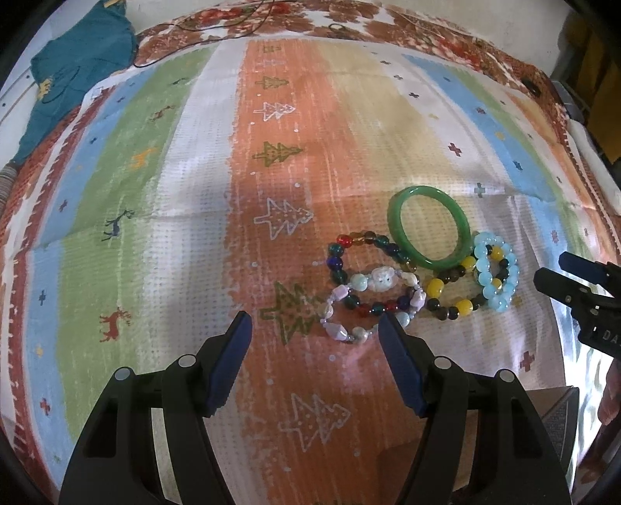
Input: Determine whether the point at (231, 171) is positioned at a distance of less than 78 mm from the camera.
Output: Nope
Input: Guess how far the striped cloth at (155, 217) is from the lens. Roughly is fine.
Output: The striped cloth at (155, 217) sits about 155 mm away.
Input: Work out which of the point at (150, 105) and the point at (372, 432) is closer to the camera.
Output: The point at (372, 432) is closest.
